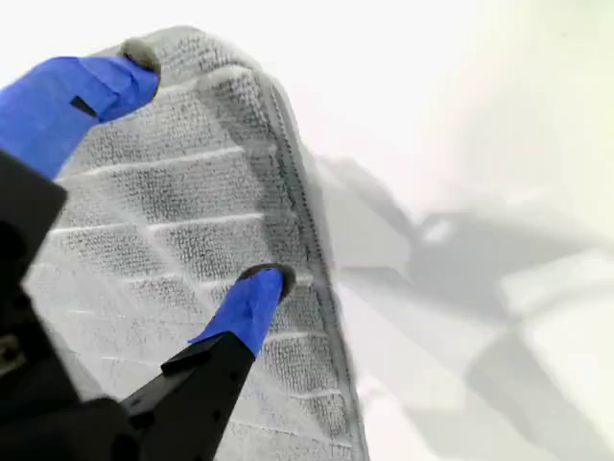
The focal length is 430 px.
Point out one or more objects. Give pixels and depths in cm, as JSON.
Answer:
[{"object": "towel", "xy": [144, 240], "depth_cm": 19.0}]

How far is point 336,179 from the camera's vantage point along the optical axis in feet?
0.484

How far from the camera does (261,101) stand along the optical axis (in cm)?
14.6

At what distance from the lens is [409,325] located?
154 mm

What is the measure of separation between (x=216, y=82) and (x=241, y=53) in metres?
0.014

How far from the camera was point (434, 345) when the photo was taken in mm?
153

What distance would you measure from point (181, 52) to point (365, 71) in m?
0.066

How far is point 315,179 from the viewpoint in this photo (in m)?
0.151

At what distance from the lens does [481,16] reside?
0.379ft

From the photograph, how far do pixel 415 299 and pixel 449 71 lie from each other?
0.074 meters

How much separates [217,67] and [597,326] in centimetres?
14.5

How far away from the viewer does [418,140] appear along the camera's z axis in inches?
5.23

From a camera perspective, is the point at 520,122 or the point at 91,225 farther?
the point at 91,225

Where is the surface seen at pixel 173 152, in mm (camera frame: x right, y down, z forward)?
(-53, -30, 168)

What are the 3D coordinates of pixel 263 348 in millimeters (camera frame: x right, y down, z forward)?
(-20, 51, 186)

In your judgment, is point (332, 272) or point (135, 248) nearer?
point (332, 272)

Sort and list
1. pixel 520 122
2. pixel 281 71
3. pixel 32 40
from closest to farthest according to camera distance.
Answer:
pixel 520 122 < pixel 281 71 < pixel 32 40

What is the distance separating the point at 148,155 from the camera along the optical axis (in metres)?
0.173
